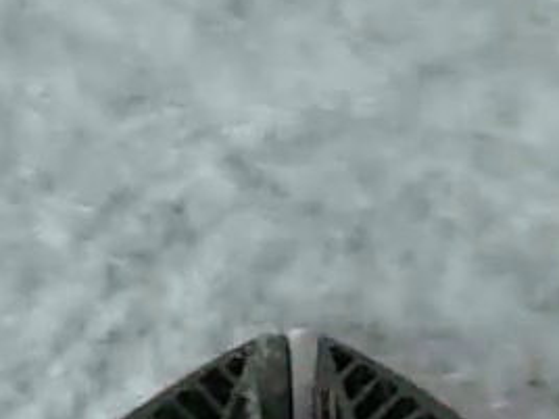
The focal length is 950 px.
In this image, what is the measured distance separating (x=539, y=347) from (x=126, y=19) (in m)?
0.07

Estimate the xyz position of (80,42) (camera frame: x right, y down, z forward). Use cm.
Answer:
(-2.7, -2.2, 12.9)

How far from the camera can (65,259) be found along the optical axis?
0.428 feet

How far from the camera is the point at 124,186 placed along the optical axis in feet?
0.43

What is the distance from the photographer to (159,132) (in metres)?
0.13

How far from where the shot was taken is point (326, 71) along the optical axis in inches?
5.19

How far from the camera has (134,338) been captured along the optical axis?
13.2 cm

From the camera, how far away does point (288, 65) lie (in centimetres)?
13.1

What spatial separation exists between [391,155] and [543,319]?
0.03 m

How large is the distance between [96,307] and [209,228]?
0.061 feet

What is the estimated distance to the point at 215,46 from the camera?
0.428 feet

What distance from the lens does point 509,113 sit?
0.14 metres

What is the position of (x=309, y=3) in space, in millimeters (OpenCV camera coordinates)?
(4, -29, 131)

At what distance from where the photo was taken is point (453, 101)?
0.13 metres

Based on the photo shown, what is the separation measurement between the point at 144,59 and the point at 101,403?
1.86 inches

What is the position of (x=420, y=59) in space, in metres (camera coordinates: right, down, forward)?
(0.020, -0.021, 0.133)

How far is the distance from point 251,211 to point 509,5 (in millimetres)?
47

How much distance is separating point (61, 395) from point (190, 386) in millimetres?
25
